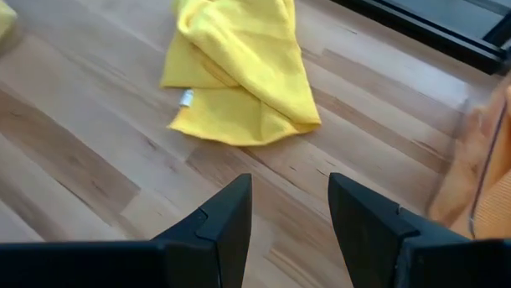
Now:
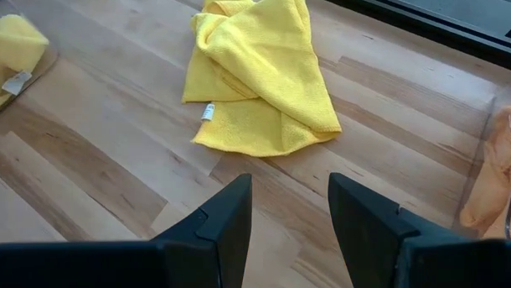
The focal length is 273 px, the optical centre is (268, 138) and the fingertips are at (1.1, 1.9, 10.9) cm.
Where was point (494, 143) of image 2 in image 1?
[465, 141]
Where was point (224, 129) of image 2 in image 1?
[203, 116]
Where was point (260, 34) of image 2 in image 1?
[244, 21]
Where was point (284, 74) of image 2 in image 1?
[266, 63]
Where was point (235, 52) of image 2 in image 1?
[217, 38]
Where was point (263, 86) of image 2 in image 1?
[244, 74]
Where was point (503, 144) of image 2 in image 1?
[472, 143]
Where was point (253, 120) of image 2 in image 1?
[233, 109]
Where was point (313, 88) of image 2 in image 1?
[295, 79]
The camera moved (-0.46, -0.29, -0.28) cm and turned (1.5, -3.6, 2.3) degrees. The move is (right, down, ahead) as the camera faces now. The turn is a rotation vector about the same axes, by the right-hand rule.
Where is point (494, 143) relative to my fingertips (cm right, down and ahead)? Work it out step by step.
Same point in image 1: (465, 141)
Lens distortion: small
Without the rotation = (465, 141) rotated by (-1.5, 3.6, -2.3) degrees = (493, 140)
Parallax in y = 140 - 143 = -3 px, too small to triangulate
Depth by eye ~ 24.1 cm
Right of the camera ~ 20.3 cm
Down from the camera ~ 0.4 cm
From the fingertips = (right, down, depth) - fingertips = (20.3, 0.4, 24.1) - (1.1, 1.9, 10.9) = (19.2, -1.5, 13.2) cm
Between the fingers? no
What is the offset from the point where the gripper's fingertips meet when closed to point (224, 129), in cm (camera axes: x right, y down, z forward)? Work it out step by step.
Same point in image 1: (203, 116)
Lens distortion: small
Without the rotation = (203, 116) rotated by (-1.5, 3.6, -2.3) degrees = (220, 126)
Parallax in x = 220 - 224 = -4 px, too small to triangulate
Depth by eye ~ 29.9 cm
Right of the camera = (x - centre x) * depth / focal length = (224 - 268) * 29.9 / 273 = -4.8 cm
Down from the camera = (y - centre y) * depth / focal length = (129 - 138) * 29.9 / 273 = -1.0 cm
From the fingertips = (right, down, depth) - fingertips = (-4.8, -1.0, 29.9) - (1.1, 1.9, 10.9) = (-5.9, -2.9, 19.0) cm
Between the fingers? no
